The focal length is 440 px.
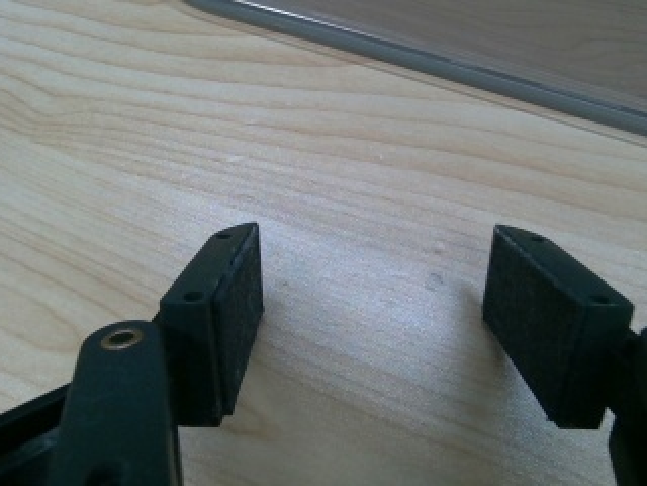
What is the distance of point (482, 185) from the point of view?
0.408 feet

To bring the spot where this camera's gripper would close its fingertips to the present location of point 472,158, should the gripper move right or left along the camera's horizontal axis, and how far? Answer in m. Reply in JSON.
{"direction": "right", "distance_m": 0.031}

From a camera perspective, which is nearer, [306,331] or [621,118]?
[306,331]

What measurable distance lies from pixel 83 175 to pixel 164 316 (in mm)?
85

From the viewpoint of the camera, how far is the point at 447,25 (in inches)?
6.18

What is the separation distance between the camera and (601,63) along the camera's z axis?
14.6 centimetres

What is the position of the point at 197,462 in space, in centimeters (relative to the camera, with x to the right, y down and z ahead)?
(-2.6, 4.6, 9.2)

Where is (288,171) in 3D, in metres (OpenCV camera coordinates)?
(-0.010, -0.021, 0.129)

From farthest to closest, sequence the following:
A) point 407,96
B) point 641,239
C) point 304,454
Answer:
point 407,96 > point 641,239 > point 304,454

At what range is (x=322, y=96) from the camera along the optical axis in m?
0.14

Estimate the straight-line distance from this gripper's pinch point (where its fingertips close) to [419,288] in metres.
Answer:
0.01

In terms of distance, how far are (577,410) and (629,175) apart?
0.09 meters

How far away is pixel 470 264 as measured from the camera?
0.11 m

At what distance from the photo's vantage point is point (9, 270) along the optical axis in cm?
11.5

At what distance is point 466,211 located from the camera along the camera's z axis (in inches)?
4.74

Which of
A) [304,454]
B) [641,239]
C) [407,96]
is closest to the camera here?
[304,454]

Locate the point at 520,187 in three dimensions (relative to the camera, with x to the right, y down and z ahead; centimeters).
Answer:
(5.6, -1.6, 12.4)

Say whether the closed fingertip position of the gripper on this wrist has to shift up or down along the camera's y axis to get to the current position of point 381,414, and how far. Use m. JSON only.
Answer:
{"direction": "down", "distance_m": 0.031}

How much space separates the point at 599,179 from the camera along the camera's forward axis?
124mm

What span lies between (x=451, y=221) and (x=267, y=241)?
0.164 feet

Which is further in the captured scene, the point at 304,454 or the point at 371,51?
the point at 371,51

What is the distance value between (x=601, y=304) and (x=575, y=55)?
12.1 centimetres

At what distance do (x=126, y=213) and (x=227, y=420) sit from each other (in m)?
0.06

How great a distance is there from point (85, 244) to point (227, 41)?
0.287 feet

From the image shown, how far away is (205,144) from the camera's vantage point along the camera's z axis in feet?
0.44

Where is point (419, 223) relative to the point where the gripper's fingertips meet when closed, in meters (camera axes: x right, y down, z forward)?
(0.013, -0.012, 0.007)

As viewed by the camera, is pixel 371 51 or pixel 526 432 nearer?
pixel 526 432
